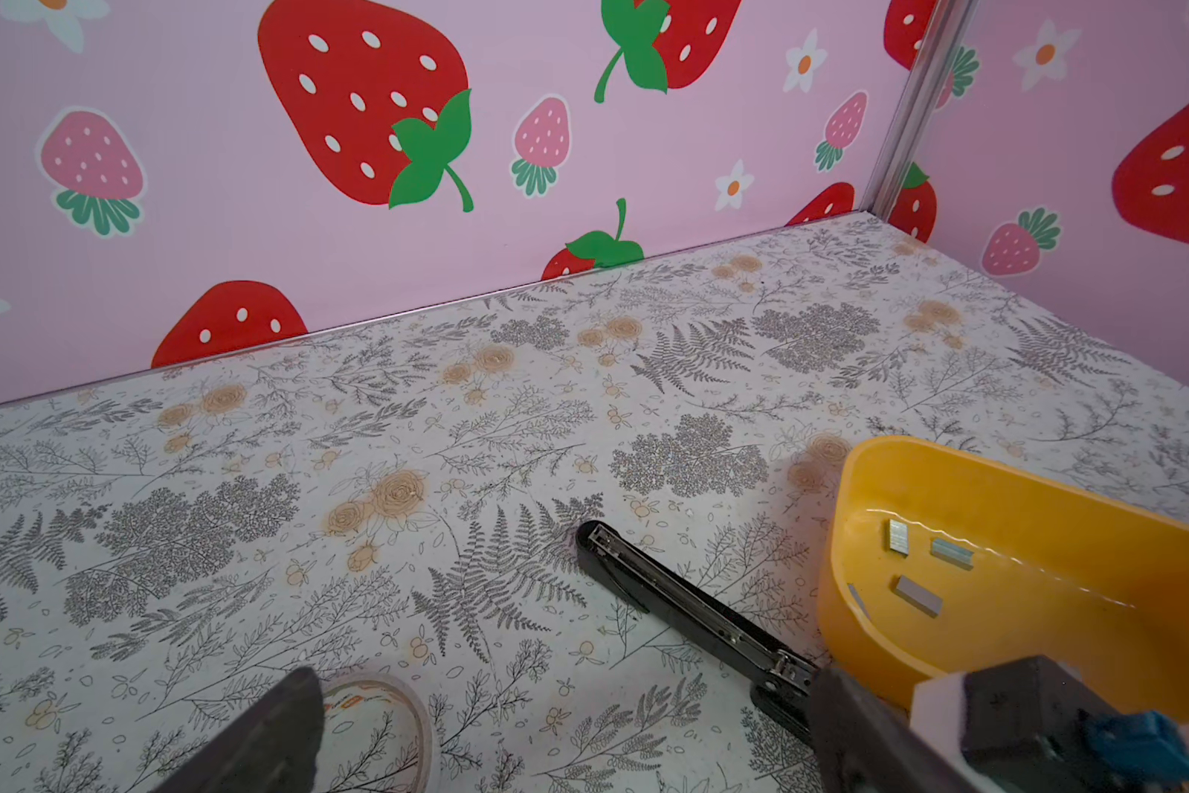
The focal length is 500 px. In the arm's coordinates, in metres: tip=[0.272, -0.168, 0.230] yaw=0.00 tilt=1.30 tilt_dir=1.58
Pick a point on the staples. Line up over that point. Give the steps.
Staples: at (949, 552)
Spot straight below the gripper: below the picture
Error right in the picture ≈ 0.273 m
Error up in the picture ≈ 0.162 m
Picture right, in the arm's axes = (cos(yaw), sin(yaw)) = (cos(0.00), sin(0.00)) = (1.000, 0.000)
Picture up, in the arm's axes = (-sin(yaw), cos(yaw)) = (0.000, 1.000)
Move = error right × picture right + error up × picture up = 0.273 × (1.000, 0.000) + 0.162 × (0.000, 1.000) = (0.273, 0.162) m
Target = tip + move = (0.272, -0.168) + (0.273, 0.162) = (0.545, -0.006) m
Distance to move = √(0.273² + 0.162²) = 0.317 m
Lined up before the move (within 0.02 m)? 0.317 ≥ 0.02, so no
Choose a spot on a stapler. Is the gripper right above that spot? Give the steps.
Stapler: at (682, 611)
Spot straight below the gripper: below the picture
Error right in the picture ≈ 0.069 m
Error up in the picture ≈ 0.114 m
Picture right, in the arm's axes = (cos(yaw), sin(yaw)) = (cos(0.00), sin(0.00)) = (1.000, 0.000)
Picture up, in the arm's axes = (-sin(yaw), cos(yaw)) = (0.000, 1.000)
Move = error right × picture right + error up × picture up = 0.069 × (1.000, 0.000) + 0.114 × (0.000, 1.000) = (0.069, 0.114) m
Target = tip + move = (0.272, -0.168) + (0.069, 0.114) = (0.341, -0.054) m
Distance to move = √(0.069² + 0.114²) = 0.133 m
Lined up (within 0.02 m)? 0.133 ≥ 0.02, so no
